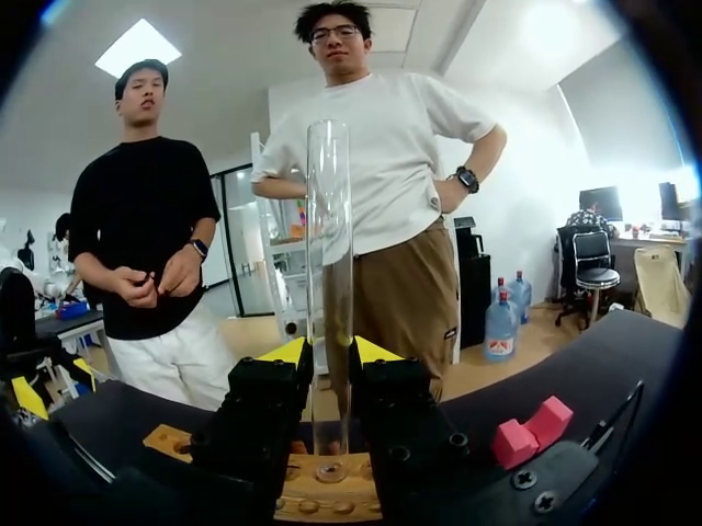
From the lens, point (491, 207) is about 1.6 m away.
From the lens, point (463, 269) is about 1.4 m away.
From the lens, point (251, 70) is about 1.4 m away.
